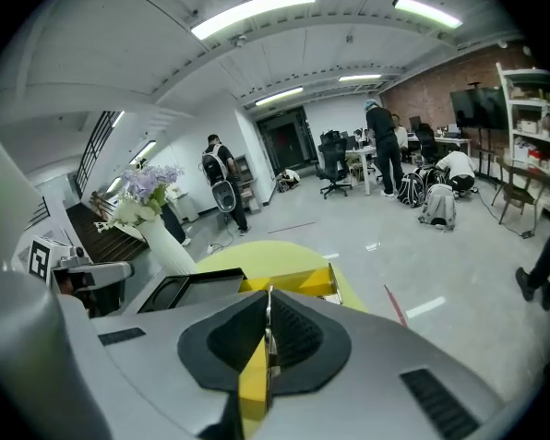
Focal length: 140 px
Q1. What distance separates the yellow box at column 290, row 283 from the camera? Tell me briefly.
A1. It's 25 centimetres away.

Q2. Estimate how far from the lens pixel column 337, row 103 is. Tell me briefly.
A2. I'd estimate 369 centimetres.

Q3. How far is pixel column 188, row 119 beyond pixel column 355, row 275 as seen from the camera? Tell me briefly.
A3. Pixel column 188, row 119 is farther by 163 centimetres.

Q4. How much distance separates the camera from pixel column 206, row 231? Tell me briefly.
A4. Roughly 255 centimetres.

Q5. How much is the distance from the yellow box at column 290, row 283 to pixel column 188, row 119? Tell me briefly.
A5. Around 414 centimetres.

